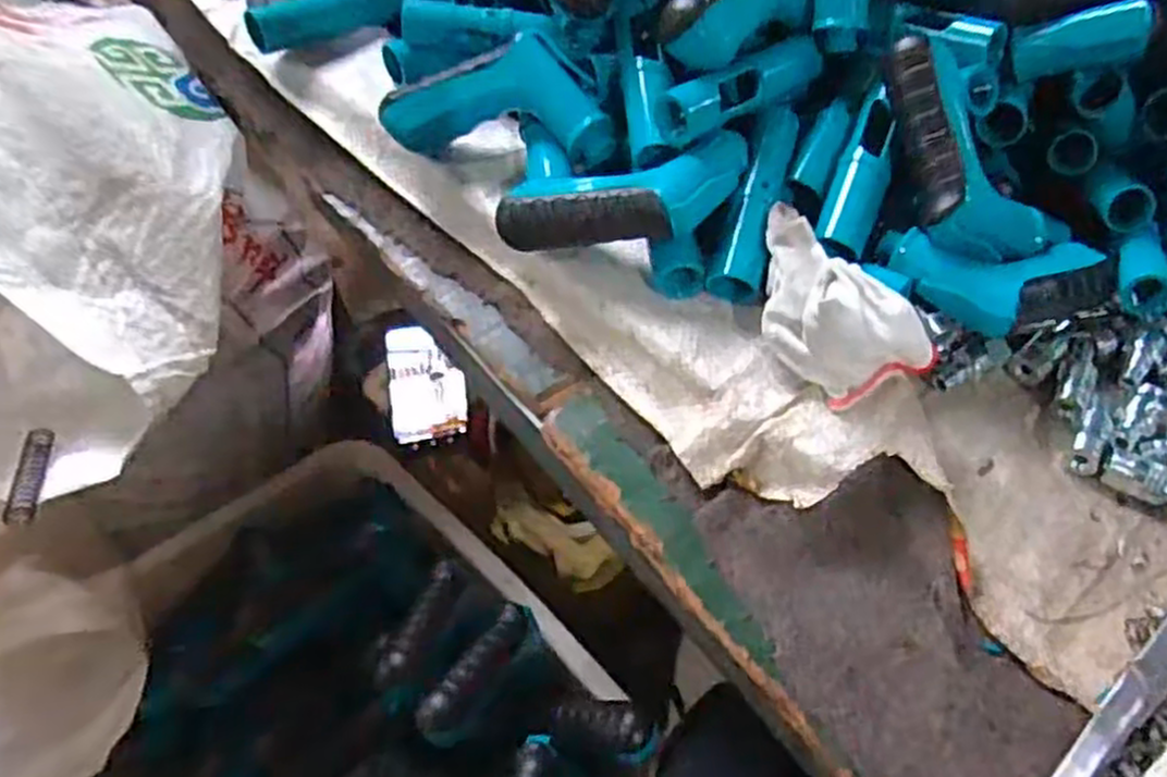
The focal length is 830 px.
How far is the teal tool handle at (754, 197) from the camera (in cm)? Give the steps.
Edge pixels: (782, 106), (729, 301)
Physical size ~ 11.6 cm
Size in pixels = sqrt((782 - 729)**2 + (301 - 106)**2) = 202 px
Distance = focal length * physical size / size in pixels = 830 * 11.6 / 202 = 47.7 cm
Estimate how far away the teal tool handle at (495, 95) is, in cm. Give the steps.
Edge pixels: (378, 110), (613, 125)
Physical size ~ 14.5 cm
Size in pixels = sqrt((613 - 378)**2 + (125 - 110)**2) = 235 px
Distance = focal length * physical size / size in pixels = 830 * 14.5 / 235 = 51.2 cm
